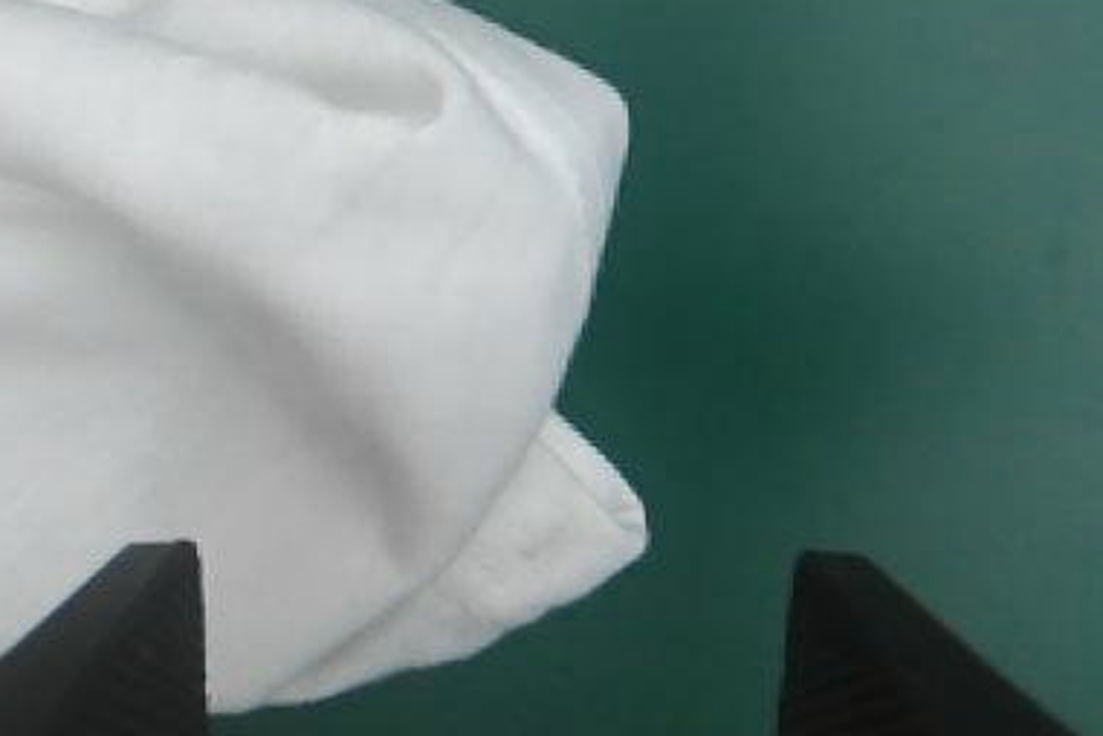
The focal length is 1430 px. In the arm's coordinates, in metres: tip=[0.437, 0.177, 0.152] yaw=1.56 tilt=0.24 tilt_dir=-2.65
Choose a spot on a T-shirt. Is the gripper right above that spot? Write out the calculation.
T-shirt: at (76, 256)
Going straight down, the gripper lands at: (540, 472)
Gap right in the image ≈ -0.052 m
Gap up in the image ≈ 0.027 m
Image right, in the arm's axes = (cos(yaw), sin(yaw)) = (cos(1.56), sin(1.56)) = (0.011, 1.000)
Image up, in the arm's axes = (-sin(yaw), cos(yaw)) = (-1.000, 0.011)
Move = gap right × image right + gap up × image up = -0.052 × (0.011, 1.000) + 0.027 × (-1.000, 0.011) = (-0.028, -0.052) m
Target = tip + move = (0.437, 0.177) + (-0.028, -0.052) = (0.409, 0.125) m
Distance to move = √((-0.028)² + (-0.052)²) = 0.059 m
Lined up (within 0.02 m)? 0.059 ≥ 0.02, so no
